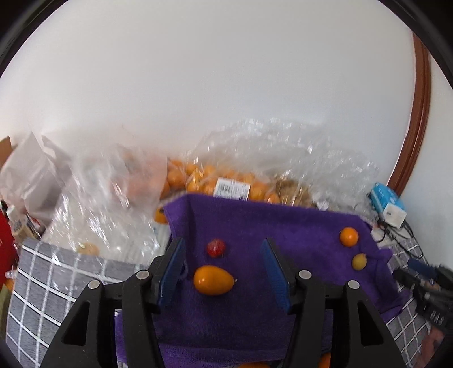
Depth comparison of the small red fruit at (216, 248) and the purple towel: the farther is the purple towel.
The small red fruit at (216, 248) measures 0.023 m across.
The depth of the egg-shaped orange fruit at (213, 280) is 0.154 m.
